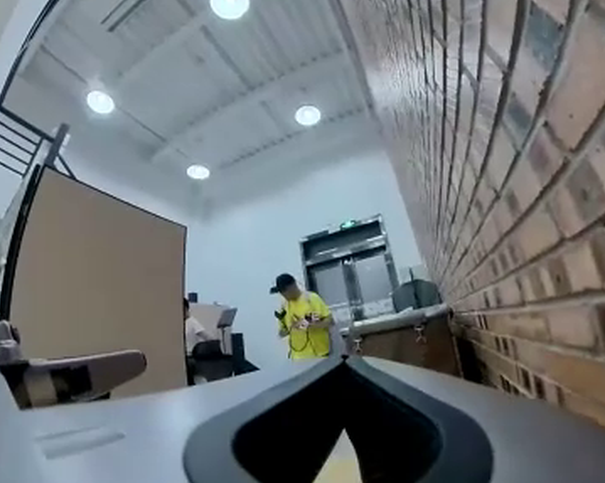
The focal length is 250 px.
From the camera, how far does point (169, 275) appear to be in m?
1.43

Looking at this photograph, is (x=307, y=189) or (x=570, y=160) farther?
(x=307, y=189)

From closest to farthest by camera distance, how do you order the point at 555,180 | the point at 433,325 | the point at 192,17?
the point at 555,180, the point at 433,325, the point at 192,17

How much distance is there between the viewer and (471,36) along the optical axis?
0.23 m

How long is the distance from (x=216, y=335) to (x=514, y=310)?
161.45 inches

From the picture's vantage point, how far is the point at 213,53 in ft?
13.05

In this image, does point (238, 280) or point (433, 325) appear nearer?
point (433, 325)

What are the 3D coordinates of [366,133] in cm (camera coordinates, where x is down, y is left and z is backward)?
(-251.2, -142.4, -545.4)

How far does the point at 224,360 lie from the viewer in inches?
85.87

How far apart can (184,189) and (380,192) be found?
498.6 centimetres

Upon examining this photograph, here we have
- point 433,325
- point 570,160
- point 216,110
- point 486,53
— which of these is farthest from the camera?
point 216,110

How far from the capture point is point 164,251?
1437 millimetres

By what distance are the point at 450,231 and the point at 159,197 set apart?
6.41m

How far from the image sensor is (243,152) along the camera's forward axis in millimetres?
6502

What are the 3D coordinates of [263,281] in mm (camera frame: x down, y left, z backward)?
(878, 853, -5592)

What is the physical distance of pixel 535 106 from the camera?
165 millimetres

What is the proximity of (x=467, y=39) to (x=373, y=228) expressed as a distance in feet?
15.81

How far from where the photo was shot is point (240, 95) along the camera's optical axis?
4.95 metres

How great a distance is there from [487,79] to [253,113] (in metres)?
5.97

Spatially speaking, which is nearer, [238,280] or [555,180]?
[555,180]

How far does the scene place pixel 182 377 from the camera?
1290 mm

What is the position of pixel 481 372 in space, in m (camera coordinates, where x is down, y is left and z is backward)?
(0.549, -0.695, -0.805)

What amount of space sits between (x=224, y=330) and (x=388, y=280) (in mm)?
2952
